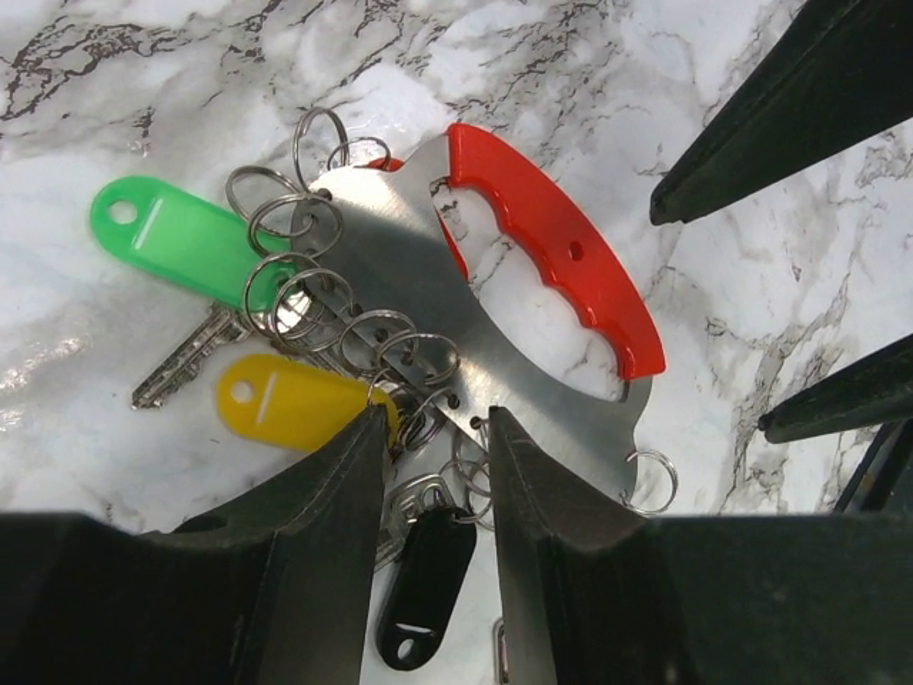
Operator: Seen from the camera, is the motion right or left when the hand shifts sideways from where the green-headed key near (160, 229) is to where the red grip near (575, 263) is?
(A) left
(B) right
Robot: (B) right
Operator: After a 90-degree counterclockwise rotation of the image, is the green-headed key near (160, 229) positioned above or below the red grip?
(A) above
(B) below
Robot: (B) below
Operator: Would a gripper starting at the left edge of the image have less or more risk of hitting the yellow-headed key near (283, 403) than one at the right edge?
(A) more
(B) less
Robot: (A) more
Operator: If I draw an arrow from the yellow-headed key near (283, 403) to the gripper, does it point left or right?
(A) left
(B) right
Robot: (B) right
